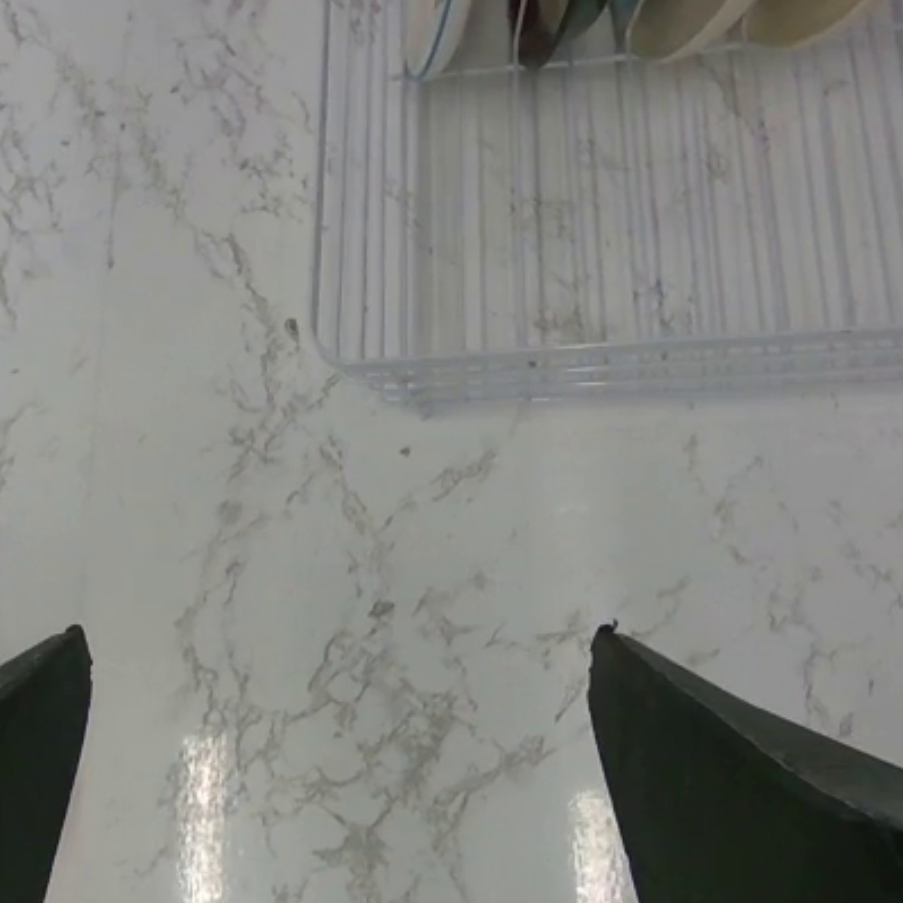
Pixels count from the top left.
Operator: In the image, should the pale yellow plate near <786, 23> move up or down to reach the dish rack near <729, 220>?
Robot: down
Operator: Identify the direction, left or right, in which the pale yellow plate near <786, 23> must move to be horizontally centred in the picture.
Robot: left
Operator: Without moving the dish rack near <729, 220>, would the gripper need to be moved left to get in line with it? Yes or no?
Robot: no
